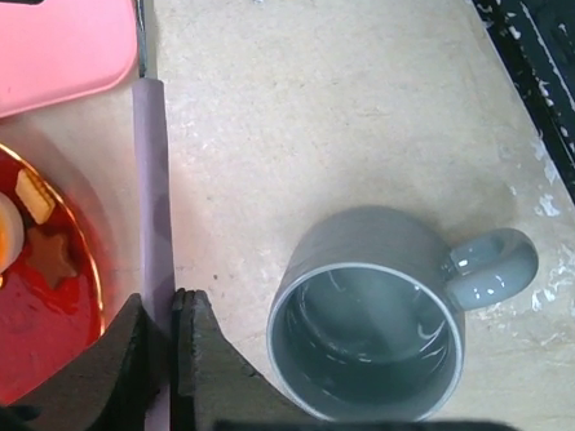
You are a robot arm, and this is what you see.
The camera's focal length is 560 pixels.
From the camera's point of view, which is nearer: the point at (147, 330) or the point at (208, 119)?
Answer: point at (147, 330)
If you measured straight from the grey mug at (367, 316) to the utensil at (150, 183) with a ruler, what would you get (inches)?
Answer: 9.6
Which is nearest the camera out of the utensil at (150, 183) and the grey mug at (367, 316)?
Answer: utensil
